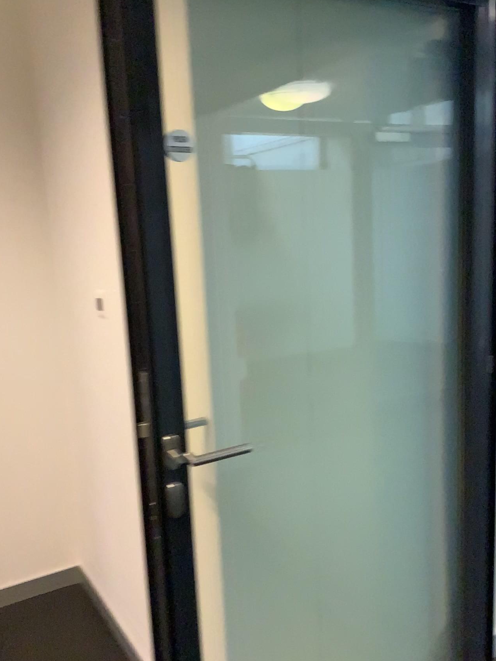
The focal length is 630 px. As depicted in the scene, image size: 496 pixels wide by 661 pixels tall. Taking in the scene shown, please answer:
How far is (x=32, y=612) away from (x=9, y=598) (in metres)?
0.16

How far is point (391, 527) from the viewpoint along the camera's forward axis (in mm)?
1786

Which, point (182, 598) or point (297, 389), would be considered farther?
point (297, 389)

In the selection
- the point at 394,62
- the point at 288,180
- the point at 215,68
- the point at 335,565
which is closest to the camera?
the point at 215,68

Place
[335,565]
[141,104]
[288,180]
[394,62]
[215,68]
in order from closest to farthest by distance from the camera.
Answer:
[141,104]
[215,68]
[288,180]
[394,62]
[335,565]

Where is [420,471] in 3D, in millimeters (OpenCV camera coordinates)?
(504, 410, 1817)

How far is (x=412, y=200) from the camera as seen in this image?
5.50ft

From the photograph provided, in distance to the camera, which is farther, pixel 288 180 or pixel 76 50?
pixel 76 50

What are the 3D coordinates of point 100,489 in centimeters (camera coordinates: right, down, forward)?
(-52, 56, 220)

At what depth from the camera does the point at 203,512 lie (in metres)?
1.48

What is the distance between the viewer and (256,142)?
4.63ft

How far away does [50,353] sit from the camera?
2606mm

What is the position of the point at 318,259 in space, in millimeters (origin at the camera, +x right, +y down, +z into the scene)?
(173, -175, 1542)

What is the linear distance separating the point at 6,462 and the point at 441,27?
223cm

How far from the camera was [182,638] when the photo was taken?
1.39 m

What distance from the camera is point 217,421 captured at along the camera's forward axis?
1.44 metres

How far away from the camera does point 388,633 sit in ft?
5.97

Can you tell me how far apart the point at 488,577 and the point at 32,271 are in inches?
79.5

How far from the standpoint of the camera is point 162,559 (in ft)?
4.22

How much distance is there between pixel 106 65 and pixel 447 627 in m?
1.80

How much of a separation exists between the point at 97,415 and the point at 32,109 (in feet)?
4.03

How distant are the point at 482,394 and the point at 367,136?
2.64 feet
